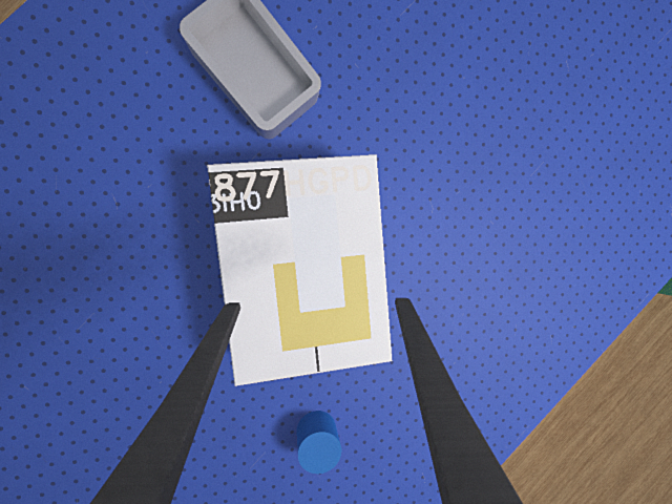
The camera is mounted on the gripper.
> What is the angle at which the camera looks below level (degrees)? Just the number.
80
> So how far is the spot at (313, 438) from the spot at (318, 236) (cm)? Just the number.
15.0
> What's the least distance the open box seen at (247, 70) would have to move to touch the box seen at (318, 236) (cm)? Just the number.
2.6
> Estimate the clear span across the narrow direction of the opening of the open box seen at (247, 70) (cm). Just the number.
4.3
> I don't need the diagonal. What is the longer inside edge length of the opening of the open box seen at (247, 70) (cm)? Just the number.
7.4
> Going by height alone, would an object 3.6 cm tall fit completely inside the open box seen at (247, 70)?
No.
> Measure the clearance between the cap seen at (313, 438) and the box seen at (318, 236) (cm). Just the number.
5.6
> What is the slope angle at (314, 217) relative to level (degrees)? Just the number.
0
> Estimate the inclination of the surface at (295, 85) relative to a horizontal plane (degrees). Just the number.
1
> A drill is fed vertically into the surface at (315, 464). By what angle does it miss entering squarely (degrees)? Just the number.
0
